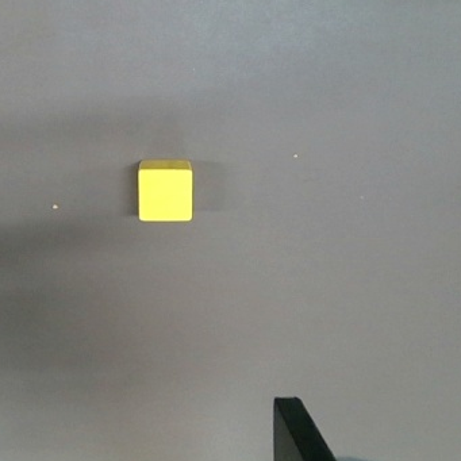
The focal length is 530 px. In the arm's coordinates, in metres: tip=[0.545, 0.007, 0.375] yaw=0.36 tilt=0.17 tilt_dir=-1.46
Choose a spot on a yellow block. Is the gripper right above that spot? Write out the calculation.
Yellow block: pixel (165, 179)
Spot straight below the gripper: (154, 182)
Offset right in the picture ≈ 0.011 m
Offset up in the picture ≈ 0.003 m
Picture right, in the arm's axes = (cos(yaw), sin(yaw)) = (cos(0.36), sin(0.36)) = (0.936, 0.352)
Picture up, in the arm's axes = (-sin(yaw), cos(yaw)) = (-0.352, 0.936)
Move = offset right × picture right + offset up × picture up = 0.011 × (0.936, 0.352) + 0.003 × (-0.352, 0.936) = (0.009, 0.007) m
New position = tip + move = (0.545, 0.007) + (0.009, 0.007) = (0.554, 0.014) m
Length of the move = √(0.009² + 0.007²) = 0.011 m
Lined up (within 0.02 m)? 0.011 < 0.02, so yes
